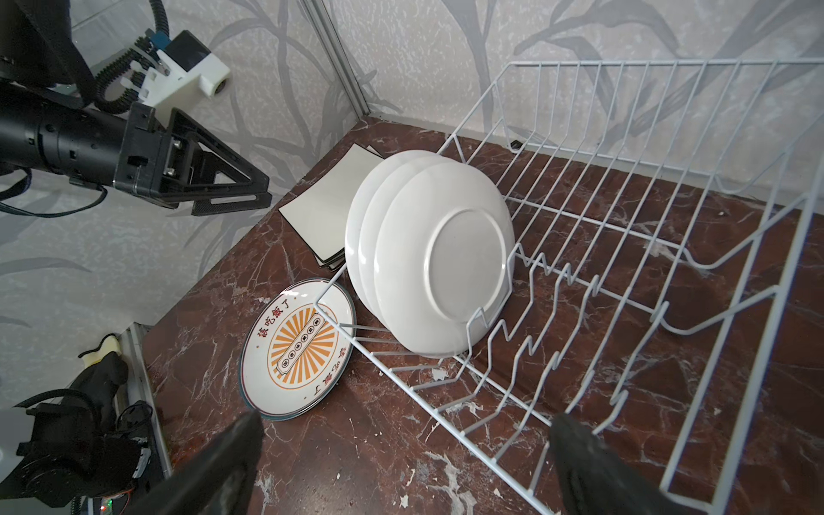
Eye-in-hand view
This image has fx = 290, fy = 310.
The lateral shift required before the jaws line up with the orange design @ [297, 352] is 153 millimetres to the left.
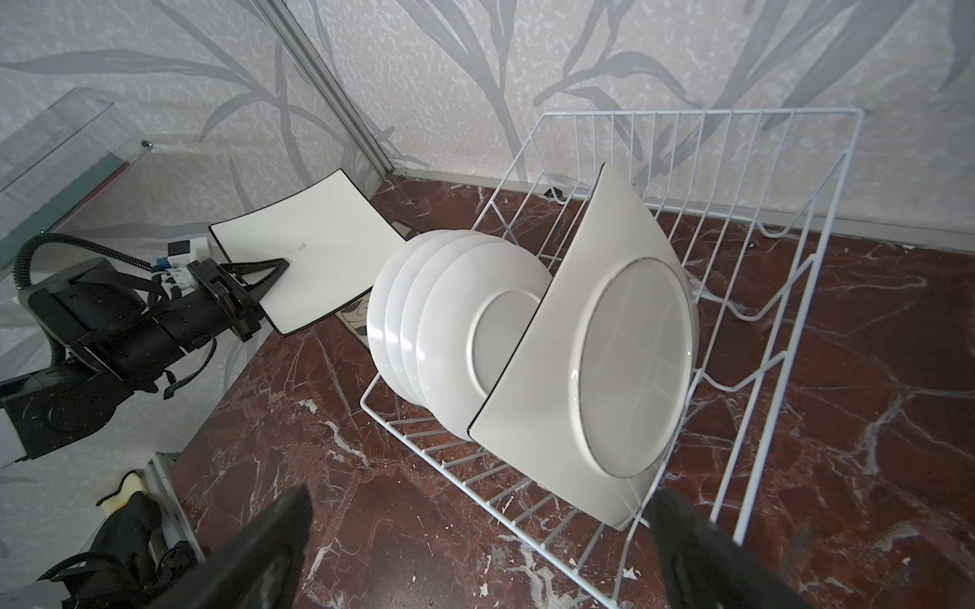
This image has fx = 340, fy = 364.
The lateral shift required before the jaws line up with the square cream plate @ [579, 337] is 70 millimetres to the right.
